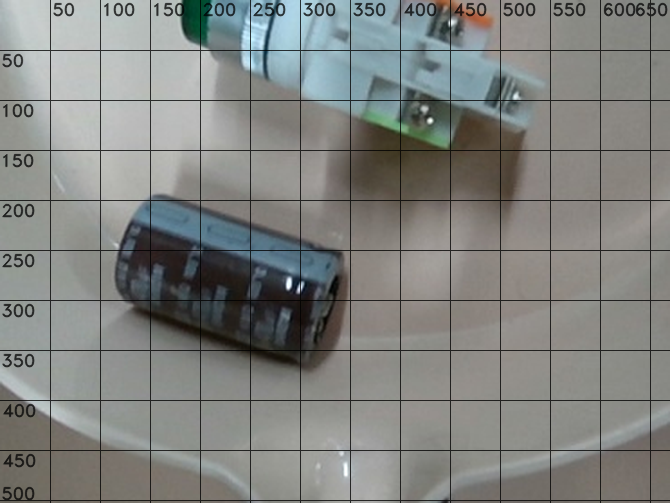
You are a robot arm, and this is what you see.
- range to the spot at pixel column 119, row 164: 8.7 inches
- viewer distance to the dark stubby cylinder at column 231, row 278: 7.6 inches
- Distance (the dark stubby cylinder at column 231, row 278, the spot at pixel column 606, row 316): 4.1 inches
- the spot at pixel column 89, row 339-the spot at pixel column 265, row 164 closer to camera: the spot at pixel column 89, row 339
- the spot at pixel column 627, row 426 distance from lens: 6.0 inches
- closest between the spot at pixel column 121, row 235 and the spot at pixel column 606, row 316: the spot at pixel column 606, row 316
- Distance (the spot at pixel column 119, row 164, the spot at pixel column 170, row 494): 11.8 inches
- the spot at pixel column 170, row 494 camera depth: 17.9 inches
